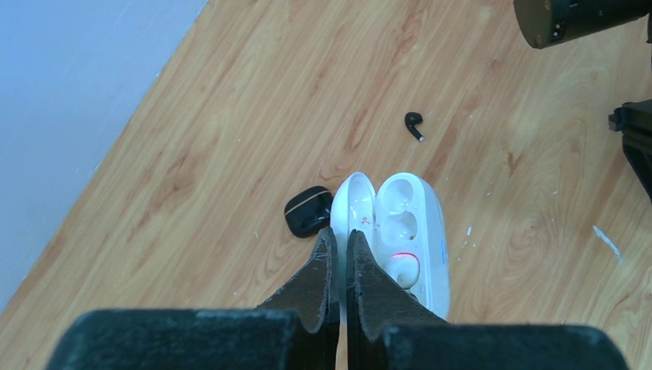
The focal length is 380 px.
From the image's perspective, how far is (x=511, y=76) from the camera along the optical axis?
0.370m

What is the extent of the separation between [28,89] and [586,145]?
59.8 cm

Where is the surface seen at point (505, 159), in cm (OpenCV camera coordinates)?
(16.6, -2.3, 34.4)

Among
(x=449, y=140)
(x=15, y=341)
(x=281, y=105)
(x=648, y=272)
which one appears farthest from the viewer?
(x=15, y=341)

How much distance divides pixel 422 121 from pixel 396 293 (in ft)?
1.069

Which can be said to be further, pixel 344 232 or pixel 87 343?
pixel 344 232

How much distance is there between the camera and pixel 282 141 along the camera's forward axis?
1.477ft

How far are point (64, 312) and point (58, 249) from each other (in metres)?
0.092

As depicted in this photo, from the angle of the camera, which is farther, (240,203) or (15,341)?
(15,341)

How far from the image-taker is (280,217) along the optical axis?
416 millimetres

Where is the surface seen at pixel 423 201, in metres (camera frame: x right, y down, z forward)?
(0.039, 0.007, 0.150)

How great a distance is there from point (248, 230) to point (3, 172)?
312mm

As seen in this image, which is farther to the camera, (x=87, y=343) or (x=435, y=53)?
(x=435, y=53)

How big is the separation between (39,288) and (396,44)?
1.813 feet

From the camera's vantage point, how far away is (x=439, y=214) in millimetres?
157

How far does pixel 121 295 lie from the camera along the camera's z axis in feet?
1.520

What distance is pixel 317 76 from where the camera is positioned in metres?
0.466

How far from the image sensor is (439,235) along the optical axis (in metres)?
0.153

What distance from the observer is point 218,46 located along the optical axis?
556 millimetres

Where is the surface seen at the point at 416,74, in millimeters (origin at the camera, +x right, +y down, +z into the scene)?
(98, -120, 413)

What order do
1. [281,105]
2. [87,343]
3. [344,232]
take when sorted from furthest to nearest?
[281,105]
[344,232]
[87,343]

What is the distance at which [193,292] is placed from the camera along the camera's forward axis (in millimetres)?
426
